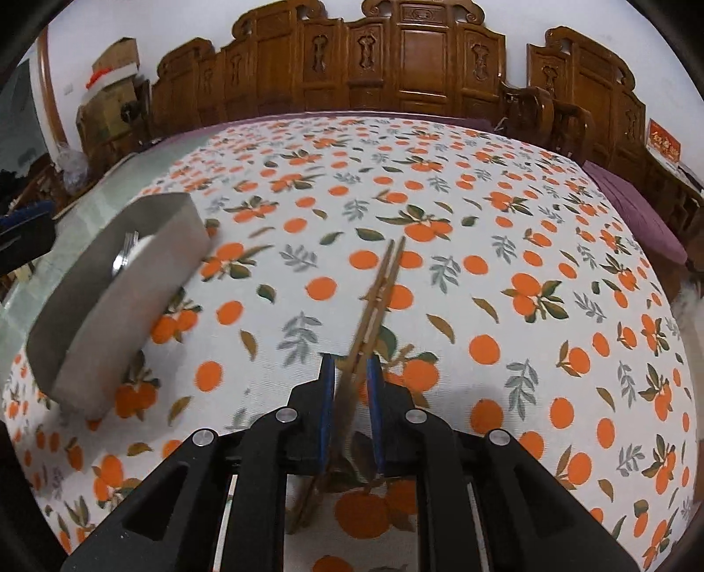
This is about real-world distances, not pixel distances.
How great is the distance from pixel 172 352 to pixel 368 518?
161 millimetres

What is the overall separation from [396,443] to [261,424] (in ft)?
0.129

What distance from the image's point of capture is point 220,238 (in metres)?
0.236

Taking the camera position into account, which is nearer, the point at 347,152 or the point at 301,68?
the point at 347,152

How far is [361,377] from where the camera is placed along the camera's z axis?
0.476ft

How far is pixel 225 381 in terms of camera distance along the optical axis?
146mm

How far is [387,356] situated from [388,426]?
7.8cm

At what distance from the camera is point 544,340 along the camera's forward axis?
0.486ft

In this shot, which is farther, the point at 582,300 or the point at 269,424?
the point at 582,300

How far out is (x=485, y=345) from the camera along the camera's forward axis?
0.151 metres

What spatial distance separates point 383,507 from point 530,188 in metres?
0.377

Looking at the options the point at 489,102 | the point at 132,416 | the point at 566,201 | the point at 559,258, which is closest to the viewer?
the point at 132,416

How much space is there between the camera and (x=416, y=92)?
0.868 m

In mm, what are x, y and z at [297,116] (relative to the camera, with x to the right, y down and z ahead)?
(-225, -762, 949)

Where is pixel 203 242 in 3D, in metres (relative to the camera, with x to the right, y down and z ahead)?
(-0.131, -0.049, 0.214)

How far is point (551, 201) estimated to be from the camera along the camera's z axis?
0.261m

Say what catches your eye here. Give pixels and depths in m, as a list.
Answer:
- steel tray [119,303]: 0.137 m
- desk [506,246]: 0.208 m
- wooden chopsticks [379,298]: 0.179 m

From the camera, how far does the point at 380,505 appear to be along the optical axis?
100 millimetres
